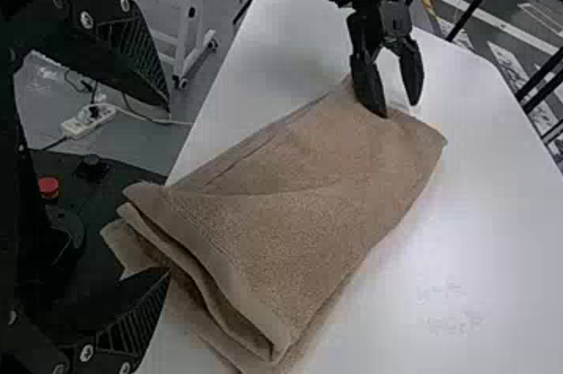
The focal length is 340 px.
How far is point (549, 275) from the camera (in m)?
0.408
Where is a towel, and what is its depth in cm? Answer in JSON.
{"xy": [263, 228], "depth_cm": 25.6}
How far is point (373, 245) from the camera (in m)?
0.315
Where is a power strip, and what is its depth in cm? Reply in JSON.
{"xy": [96, 113], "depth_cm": 126.2}
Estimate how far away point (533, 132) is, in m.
0.668
